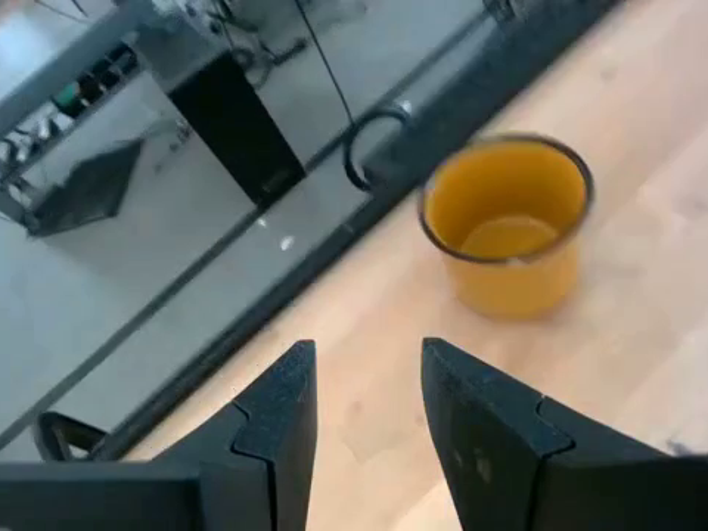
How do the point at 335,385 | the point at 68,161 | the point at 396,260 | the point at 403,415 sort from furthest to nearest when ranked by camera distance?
the point at 68,161, the point at 396,260, the point at 335,385, the point at 403,415

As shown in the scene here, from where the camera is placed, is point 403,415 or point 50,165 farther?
point 50,165

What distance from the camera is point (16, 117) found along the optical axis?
2056mm

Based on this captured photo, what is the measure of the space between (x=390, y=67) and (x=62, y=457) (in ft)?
6.838

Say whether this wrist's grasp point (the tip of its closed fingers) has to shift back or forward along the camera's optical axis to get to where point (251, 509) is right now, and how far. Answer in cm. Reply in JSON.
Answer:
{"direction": "back", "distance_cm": 6.1}

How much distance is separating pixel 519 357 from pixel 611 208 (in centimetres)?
15.7

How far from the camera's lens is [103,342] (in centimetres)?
177.2

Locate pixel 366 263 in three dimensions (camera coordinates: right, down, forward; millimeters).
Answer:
(11, -2, 477)

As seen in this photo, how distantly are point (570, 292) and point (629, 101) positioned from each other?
0.224 metres

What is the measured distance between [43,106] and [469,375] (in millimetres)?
2853

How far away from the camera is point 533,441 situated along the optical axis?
0.062 metres

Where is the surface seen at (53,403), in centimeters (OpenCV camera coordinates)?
(-111.7, 51.3, 168.7)

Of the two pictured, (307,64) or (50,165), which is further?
(50,165)

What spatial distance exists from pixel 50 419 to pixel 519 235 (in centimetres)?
48.2

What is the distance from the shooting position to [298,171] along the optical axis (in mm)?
1934

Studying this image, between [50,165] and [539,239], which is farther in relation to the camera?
[50,165]

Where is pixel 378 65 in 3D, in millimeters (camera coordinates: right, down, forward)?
(107, -915, 2202)

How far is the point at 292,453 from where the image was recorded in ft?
0.232

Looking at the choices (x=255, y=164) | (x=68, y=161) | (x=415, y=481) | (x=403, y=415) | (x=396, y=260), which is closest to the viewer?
(x=415, y=481)

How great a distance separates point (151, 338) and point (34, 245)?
1.150 m

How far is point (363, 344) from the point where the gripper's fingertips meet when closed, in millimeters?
323

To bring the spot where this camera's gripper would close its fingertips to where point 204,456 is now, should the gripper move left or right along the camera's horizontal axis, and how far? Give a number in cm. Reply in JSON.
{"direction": "left", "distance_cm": 2.1}

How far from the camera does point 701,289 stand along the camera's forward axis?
1.187 feet

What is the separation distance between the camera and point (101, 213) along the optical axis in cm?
221.2

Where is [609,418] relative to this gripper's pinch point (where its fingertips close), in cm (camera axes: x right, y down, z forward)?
(17.1, 8.4, 22.5)

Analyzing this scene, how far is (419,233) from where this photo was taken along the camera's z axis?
475 millimetres

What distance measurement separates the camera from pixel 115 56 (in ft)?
7.756
